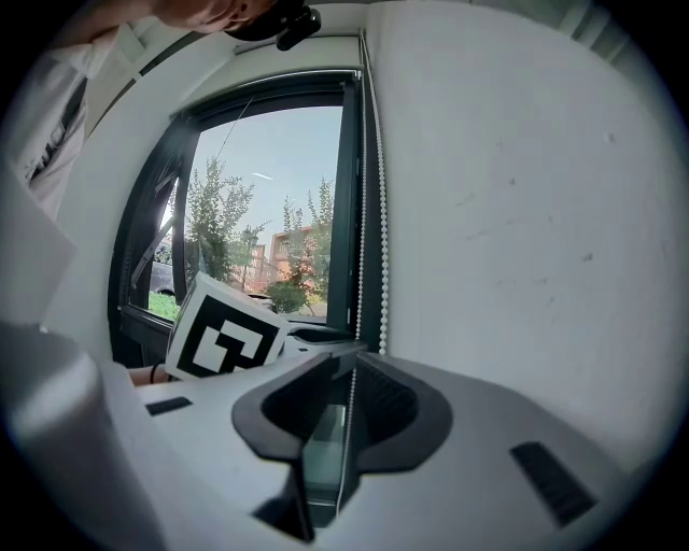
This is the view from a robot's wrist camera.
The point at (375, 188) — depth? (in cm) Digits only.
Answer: 23.0
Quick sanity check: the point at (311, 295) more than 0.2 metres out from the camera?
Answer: yep
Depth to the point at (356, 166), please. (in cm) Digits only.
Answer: 28.1
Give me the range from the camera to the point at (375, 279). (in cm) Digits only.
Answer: 21.1
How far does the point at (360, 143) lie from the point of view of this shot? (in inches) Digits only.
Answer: 11.1
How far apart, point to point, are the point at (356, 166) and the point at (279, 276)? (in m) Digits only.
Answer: 0.365
